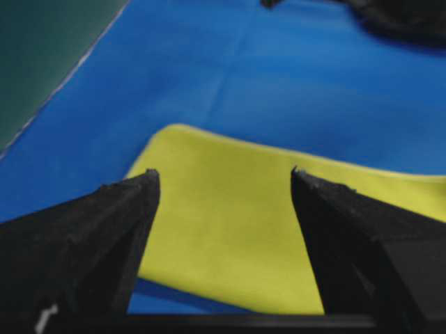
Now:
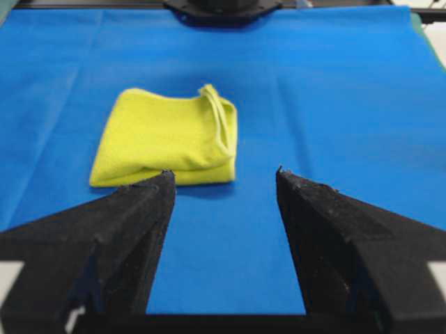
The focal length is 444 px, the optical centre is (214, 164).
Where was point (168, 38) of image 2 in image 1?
[341, 54]
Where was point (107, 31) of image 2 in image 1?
[260, 29]
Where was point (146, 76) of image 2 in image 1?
[307, 116]
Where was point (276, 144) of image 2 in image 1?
out of view
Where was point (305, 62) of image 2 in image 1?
out of view
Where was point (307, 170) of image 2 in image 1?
out of view
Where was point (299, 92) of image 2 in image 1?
out of view
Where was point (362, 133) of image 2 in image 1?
out of view
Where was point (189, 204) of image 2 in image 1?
out of view
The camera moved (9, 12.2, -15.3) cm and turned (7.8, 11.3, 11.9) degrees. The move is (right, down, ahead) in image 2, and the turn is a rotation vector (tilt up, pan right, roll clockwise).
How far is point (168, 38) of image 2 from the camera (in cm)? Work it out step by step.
Match in image 1: (341, 54)
Lens distortion: small
Corrected for the turn = (341, 54) rotated by (-7.8, -11.3, -11.9) degrees = (231, 105)
Shift in y = 105 - 38 = 67 px
Pixels from centre = 105 - 164 = -59 px
Depth = (focal length * move down - pixels from centre * move ahead) / shift = (444 * 12.2 - (-59) * (-15.3)) / 67 = (5416.8 - 902.7) / 67 = 4514.1 / 67 = 67.4 cm
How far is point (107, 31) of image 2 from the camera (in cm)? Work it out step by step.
Match in image 1: (260, 29)
Lens distortion: small
Corrected for the turn = (260, 29) rotated by (-7.8, -11.3, -11.9) degrees = (151, 95)
Shift in y = 95 - 31 = 64 px
Pixels from centre = 95 - 164 = -69 px
Depth = (focal length * move down - pixels from centre * move ahead) / shift = (444 * 12.2 - (-69) * (-15.3)) / 64 = (5416.8 - 1055.7) / 64 = 4361.1 / 64 = 68.1 cm
